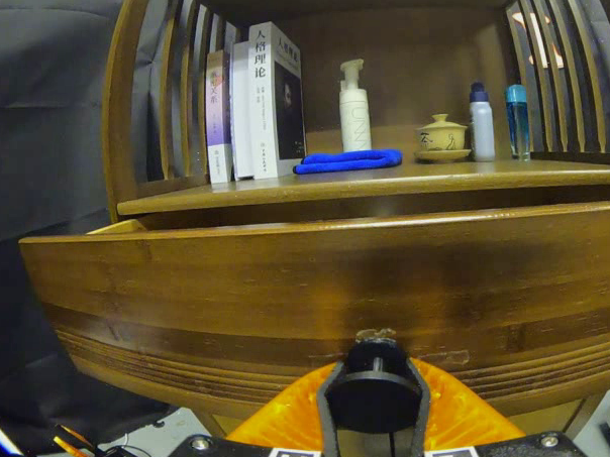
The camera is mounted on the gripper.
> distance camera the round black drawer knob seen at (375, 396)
About 10.6 cm
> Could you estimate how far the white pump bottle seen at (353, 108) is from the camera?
About 45.3 cm
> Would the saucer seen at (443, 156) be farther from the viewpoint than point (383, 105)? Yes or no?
No
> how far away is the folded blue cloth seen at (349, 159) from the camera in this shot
About 43.8 cm
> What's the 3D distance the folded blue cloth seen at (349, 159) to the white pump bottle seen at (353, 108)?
About 9.7 cm
